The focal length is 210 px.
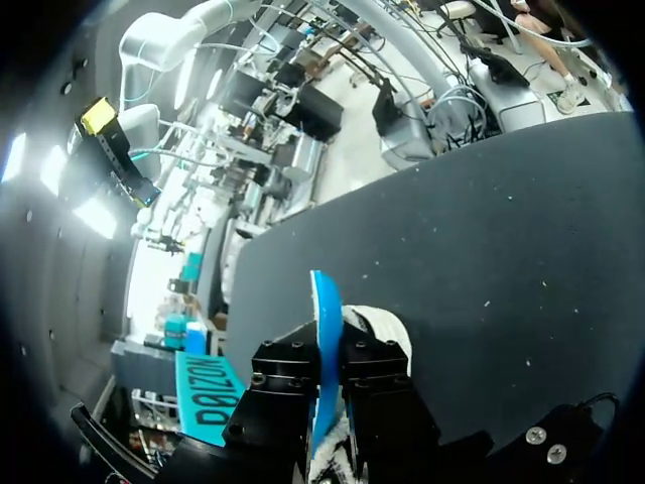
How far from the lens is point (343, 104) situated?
2.036m

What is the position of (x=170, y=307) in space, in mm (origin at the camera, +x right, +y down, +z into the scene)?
(-3655, 1370, 3822)

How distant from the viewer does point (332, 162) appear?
5.939ft

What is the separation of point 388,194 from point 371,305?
0.115 metres

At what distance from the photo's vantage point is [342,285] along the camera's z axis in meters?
0.233

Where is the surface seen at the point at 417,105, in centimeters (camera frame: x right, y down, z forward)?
(33.2, -53.0, 61.2)

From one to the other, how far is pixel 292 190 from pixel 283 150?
44.9 cm

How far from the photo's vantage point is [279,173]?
214.6 centimetres

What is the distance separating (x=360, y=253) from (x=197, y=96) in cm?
558.2

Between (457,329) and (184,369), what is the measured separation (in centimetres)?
53.2

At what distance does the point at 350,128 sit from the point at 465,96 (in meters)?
1.316

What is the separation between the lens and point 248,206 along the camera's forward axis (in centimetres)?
298.5

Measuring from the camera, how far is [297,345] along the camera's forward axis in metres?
0.084

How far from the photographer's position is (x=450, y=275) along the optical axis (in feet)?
0.464

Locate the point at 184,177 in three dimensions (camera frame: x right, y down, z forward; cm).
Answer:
(-131.5, -64.2, 155.8)

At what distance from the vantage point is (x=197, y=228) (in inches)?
158.68

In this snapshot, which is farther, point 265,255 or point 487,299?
point 265,255

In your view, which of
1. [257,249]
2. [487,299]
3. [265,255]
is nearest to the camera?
[487,299]

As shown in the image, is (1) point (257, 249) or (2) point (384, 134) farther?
(2) point (384, 134)

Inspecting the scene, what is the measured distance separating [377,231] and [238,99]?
2.193 metres

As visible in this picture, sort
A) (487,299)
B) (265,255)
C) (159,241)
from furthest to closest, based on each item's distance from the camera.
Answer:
1. (159,241)
2. (265,255)
3. (487,299)

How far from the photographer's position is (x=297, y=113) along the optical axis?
1.686 m
